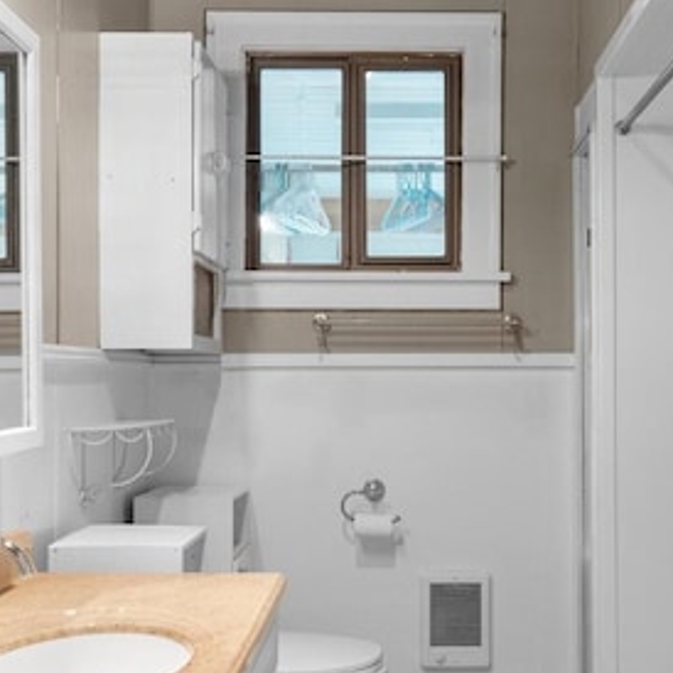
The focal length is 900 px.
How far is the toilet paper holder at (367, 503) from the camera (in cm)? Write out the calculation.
Endpoints: (338, 505), (387, 491)
Real size ≈ 16.9 cm
Size in pixels = √((387 - 338)² + (505 - 491)²) = 51 px
Distance = focal length × real size / size in pixels = 900 × 16.9 / 51 = 298.2 cm
